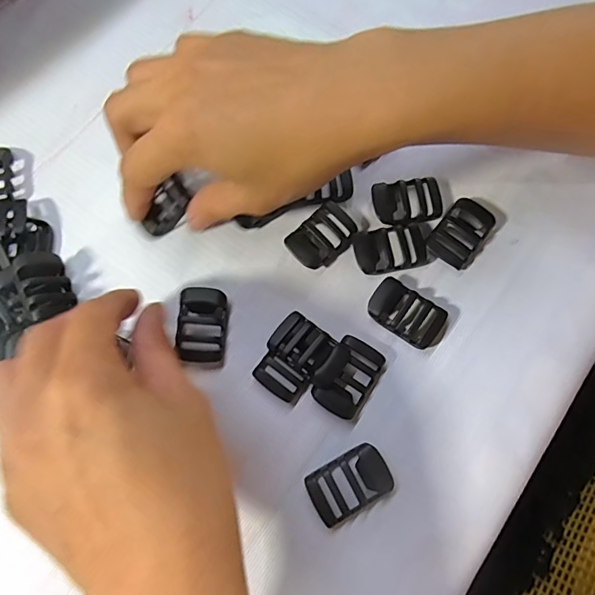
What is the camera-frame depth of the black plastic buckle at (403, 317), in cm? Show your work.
Opposite edges: (374, 292), (442, 336)
Actual size across the view ~ 4.3 cm
Apparent size = sqrt((442 - 374)**2 + (336 - 292)**2) = 81 px
Focal length ~ 440 px
Distance from the camera = focal length * actual size / apparent size = 440 * 4.3 / 81 = 23.4 cm
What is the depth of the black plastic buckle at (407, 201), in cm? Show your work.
Opposite edges: (373, 205), (442, 198)
Actual size across the view ~ 3.9 cm
Apparent size = sqrt((442 - 373)**2 + (205 - 198)**2) = 69 px
Distance from the camera = focal length * actual size / apparent size = 440 * 3.9 / 69 = 24.9 cm
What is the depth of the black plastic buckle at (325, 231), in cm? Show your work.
Opposite edges: (297, 260), (348, 214)
Actual size across the view ~ 3.8 cm
Apparent size = sqrt((348 - 297)**2 + (260 - 214)**2) = 69 px
Distance from the camera = focal length * actual size / apparent size = 440 * 3.8 / 69 = 24.2 cm
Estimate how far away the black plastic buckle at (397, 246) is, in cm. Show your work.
Opposite edges: (354, 255), (426, 243)
Actual size across the view ~ 3.9 cm
Apparent size = sqrt((426 - 354)**2 + (255 - 243)**2) = 73 px
Distance from the camera = focal length * actual size / apparent size = 440 * 3.9 / 73 = 23.5 cm
